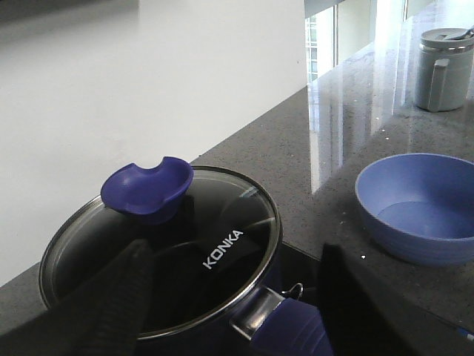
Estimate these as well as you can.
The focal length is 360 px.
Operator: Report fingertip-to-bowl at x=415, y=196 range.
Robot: 39.8 cm from the fingertips.
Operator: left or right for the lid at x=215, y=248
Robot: Should be left.
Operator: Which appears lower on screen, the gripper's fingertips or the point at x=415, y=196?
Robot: In the picture, the gripper's fingertips appear lower than the point at x=415, y=196.
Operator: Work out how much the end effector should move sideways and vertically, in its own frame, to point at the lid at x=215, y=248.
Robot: It's 1.2 cm to the left and 6.1 cm down in the gripper's frame.
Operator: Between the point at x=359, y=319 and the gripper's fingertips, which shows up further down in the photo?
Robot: In the photo, the point at x=359, y=319 appears further down.
